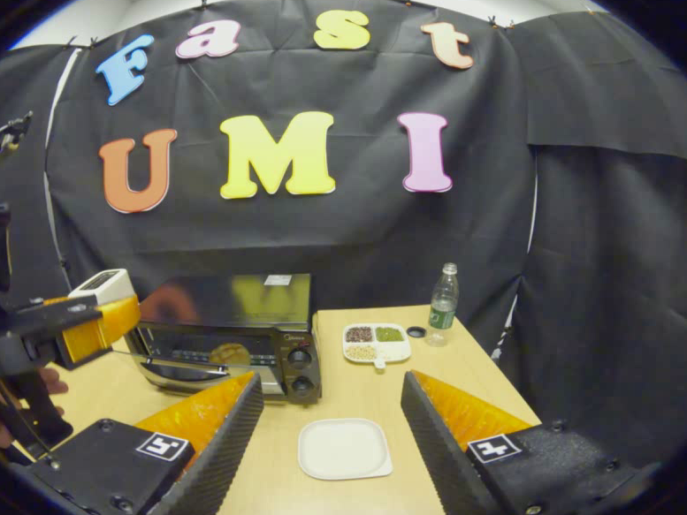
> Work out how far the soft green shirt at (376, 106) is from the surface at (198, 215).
soft green shirt not found
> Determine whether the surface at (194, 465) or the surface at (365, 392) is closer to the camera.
the surface at (194, 465)
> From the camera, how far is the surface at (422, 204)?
around 87.4 cm
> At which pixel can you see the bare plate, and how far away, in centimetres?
(344, 448), 34.8 cm
